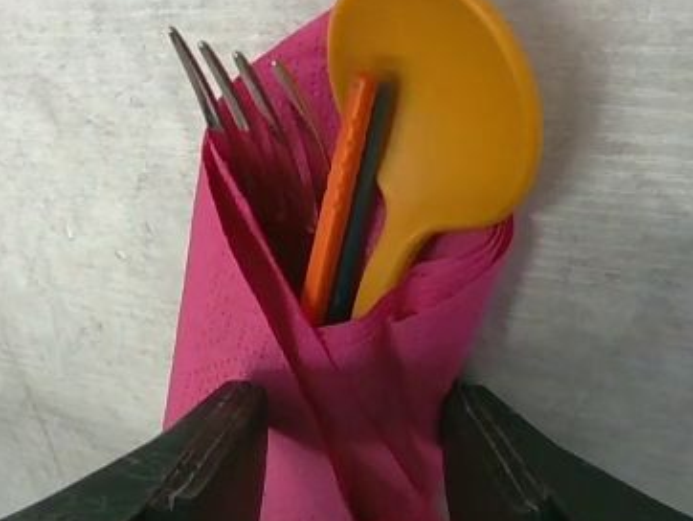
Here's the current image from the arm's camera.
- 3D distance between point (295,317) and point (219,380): 3 centimetres
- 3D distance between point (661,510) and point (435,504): 8 centimetres
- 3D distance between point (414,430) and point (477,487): 4 centimetres
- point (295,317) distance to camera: 14 centimetres
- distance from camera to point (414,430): 15 centimetres
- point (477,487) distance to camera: 11 centimetres
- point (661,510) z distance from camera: 8 centimetres
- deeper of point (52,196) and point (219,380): point (52,196)
